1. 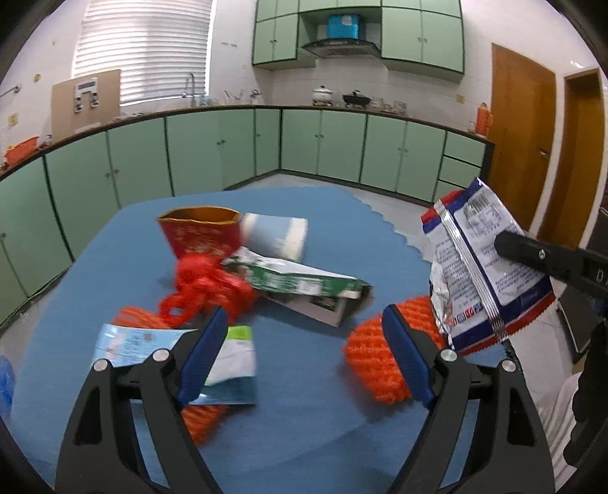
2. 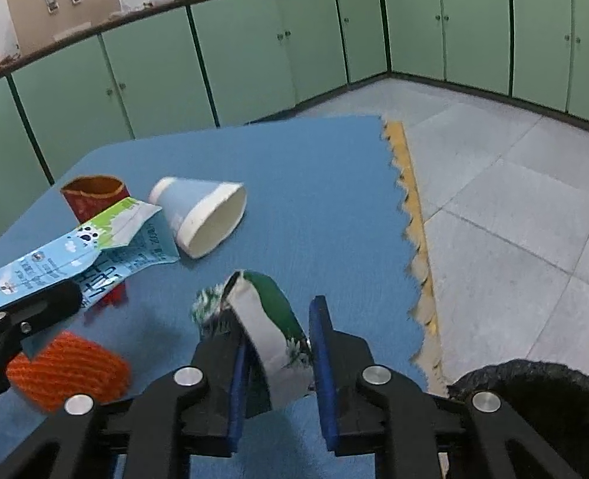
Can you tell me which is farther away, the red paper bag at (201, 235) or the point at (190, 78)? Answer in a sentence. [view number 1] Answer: The point at (190, 78) is more distant.
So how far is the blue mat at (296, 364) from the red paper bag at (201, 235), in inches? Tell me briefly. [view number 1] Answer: ~6.3 inches
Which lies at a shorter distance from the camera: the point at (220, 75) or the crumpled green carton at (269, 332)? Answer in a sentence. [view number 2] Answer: I'd say the crumpled green carton at (269, 332).
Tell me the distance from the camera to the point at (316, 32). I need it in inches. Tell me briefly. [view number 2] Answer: 72.7 inches.
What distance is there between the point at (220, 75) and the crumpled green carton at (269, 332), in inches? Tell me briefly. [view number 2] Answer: Approximately 70.5 inches.
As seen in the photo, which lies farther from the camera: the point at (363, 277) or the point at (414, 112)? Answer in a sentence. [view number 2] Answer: The point at (414, 112) is farther.
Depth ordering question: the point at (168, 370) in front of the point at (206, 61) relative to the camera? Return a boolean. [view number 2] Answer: True
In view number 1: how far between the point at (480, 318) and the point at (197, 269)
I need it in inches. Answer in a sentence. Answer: That's roughly 9.0 inches.
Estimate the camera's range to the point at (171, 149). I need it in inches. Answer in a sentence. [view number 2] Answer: It's 20.9 inches away.
